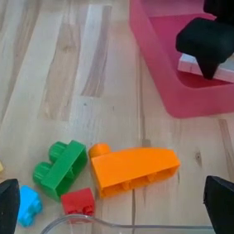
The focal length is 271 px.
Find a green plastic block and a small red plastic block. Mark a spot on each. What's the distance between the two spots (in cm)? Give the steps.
Green plastic block: pixel (59, 164), depth ~ 29.5 cm
Small red plastic block: pixel (78, 202), depth ~ 27.4 cm
Offset in the image plane ~ 4.4 cm
Depth offset = 29.5 - 27.4 = 2.1 cm
Total distance = sqrt(offset in the image plane**2 + depth offset**2) = sqrt(4.4**2 + 2.1**2) = 4.9 cm
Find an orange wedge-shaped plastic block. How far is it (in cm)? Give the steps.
Position in the image: (135, 169)
Edge pixels: (94, 174), (175, 153)
Size in pixels = sqrt((175 - 94)**2 + (174 - 153)**2) = 84 px
Actual size ~ 9.7 cm
Distance from the camera = focal length * actual size / size in pixels = 271 * 9.7 / 84 = 31.3 cm
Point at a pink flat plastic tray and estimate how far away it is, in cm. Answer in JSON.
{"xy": [226, 95], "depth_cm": 33.8}
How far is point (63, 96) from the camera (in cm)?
38.8
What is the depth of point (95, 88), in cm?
39.9
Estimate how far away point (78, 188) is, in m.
0.31
